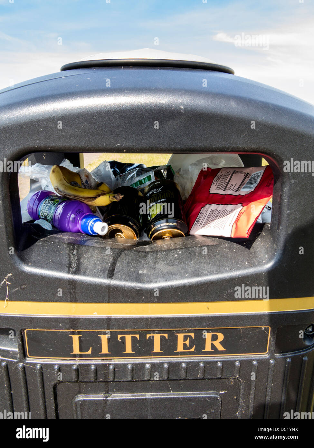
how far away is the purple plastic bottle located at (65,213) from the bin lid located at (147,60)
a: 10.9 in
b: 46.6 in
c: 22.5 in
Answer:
a: 10.9 in
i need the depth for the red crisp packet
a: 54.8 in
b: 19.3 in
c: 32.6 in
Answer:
c: 32.6 in
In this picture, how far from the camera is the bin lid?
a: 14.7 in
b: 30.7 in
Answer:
b: 30.7 in
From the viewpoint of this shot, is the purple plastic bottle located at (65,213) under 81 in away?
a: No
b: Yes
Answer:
b: Yes
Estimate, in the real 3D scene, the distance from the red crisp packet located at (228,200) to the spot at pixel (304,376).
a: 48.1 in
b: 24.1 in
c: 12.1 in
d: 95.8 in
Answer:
c: 12.1 in
